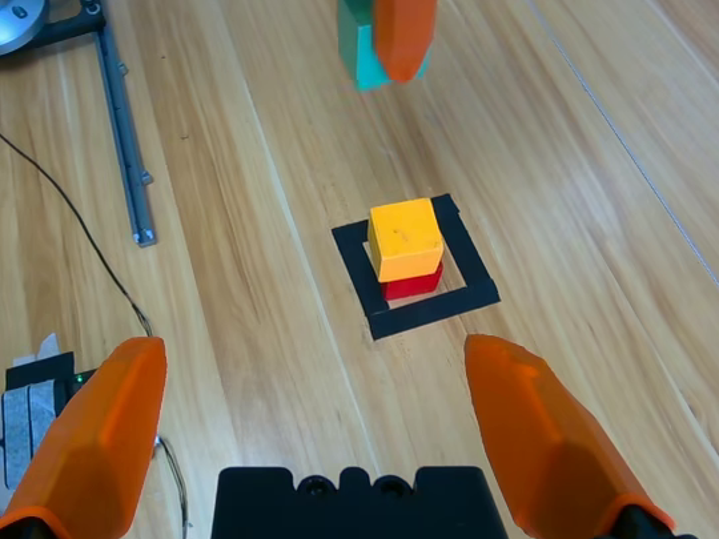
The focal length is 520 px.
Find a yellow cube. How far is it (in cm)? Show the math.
Position in the image: (406, 241)
Endpoints: (398, 202), (412, 276)
Size in pixels = sqrt((412 - 398)^2 + (276 - 202)^2) = 75 px
Physical size ≈ 4.9 cm
Depth = focal length * physical size / size in pixels = 520 * 4.9 / 75 = 34.0 cm
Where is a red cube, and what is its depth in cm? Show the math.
Position in the image: (416, 286)
Endpoints: (384, 295), (441, 275)
Size in pixels = sqrt((441 - 384)^2 + (295 - 275)^2) = 60 px
Physical size ≈ 4.3 cm
Depth = focal length * physical size / size in pixels = 520 * 4.3 / 60 = 37.3 cm
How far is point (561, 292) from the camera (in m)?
0.395
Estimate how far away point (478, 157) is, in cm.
44.2
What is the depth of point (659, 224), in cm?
40.6
